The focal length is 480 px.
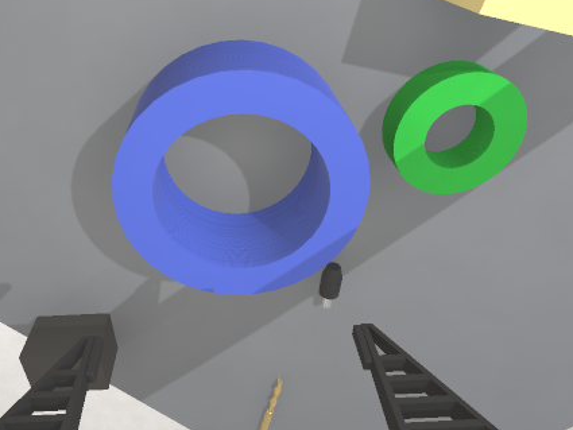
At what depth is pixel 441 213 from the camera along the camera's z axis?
0.917ft

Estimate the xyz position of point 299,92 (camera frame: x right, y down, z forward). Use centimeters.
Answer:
(0.5, -4.6, 18.1)

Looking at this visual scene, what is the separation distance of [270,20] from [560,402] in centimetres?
36.3

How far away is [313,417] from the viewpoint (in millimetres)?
371

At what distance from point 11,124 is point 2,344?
1.465m

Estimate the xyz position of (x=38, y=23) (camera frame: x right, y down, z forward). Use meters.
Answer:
(-0.108, -0.084, 0.197)

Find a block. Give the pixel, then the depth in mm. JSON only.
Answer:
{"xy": [61, 339], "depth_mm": 271}

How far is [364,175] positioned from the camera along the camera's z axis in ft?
0.669

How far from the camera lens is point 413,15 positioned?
0.717 ft

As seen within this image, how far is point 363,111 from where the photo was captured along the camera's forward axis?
240 millimetres

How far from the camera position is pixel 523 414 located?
39.5cm

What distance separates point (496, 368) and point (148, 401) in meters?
0.253

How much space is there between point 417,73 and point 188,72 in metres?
0.112

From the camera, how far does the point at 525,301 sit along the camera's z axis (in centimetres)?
32.5

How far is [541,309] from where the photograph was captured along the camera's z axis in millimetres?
331

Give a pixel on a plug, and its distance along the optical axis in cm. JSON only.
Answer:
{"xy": [330, 283], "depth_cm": 28.2}
